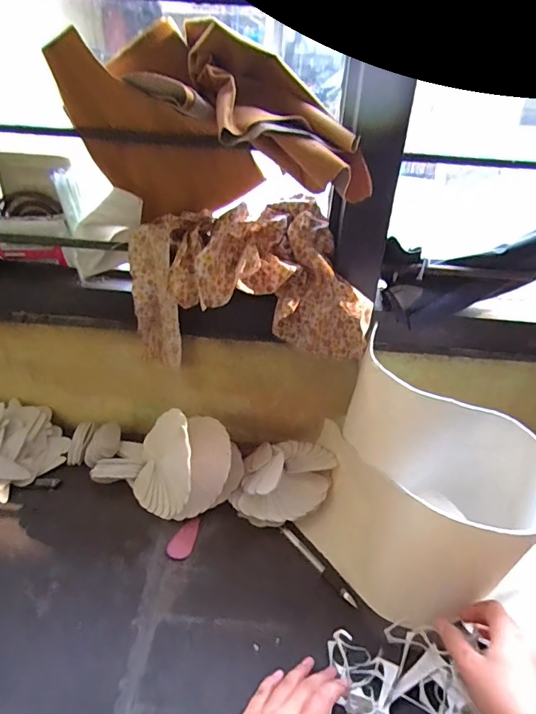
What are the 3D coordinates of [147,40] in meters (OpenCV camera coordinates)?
(-0.132, -0.347, 0.494)

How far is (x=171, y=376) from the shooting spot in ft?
2.206

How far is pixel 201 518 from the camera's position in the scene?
59.9cm

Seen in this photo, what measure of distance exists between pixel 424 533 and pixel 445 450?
0.345 feet

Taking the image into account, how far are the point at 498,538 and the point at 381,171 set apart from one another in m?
0.408

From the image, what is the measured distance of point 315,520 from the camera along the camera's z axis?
58.6cm

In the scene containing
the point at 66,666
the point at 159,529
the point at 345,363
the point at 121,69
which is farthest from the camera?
the point at 345,363

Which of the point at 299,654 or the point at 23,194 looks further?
the point at 23,194

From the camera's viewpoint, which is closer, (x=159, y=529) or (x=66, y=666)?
(x=66, y=666)

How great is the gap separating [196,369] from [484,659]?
1.538 ft

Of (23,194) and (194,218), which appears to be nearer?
(194,218)

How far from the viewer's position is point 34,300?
0.697 meters

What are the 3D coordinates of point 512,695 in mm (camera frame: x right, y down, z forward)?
(191, 266, 353)

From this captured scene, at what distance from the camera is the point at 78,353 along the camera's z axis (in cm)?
68.3

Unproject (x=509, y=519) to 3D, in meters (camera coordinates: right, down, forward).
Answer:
(0.276, 0.186, 0.514)

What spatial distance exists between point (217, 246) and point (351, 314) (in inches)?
7.87

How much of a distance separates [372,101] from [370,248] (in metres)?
0.162

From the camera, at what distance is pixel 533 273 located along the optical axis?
24.08 inches

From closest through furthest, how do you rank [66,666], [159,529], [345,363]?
[66,666], [159,529], [345,363]

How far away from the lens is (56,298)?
704mm

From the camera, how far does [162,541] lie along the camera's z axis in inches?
22.49

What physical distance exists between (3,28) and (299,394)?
0.652 metres

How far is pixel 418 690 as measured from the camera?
1.418 ft
